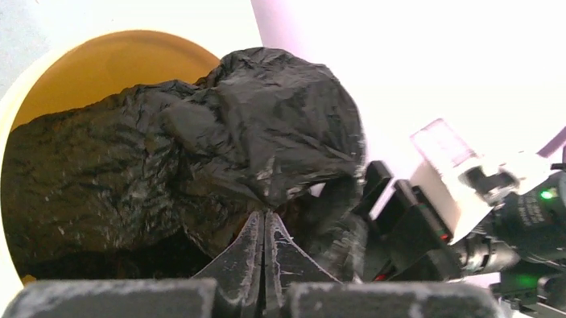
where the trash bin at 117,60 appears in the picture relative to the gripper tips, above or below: above
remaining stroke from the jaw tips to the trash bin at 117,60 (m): 0.147
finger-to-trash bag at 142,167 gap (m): 0.096
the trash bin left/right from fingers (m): 0.108 to the left
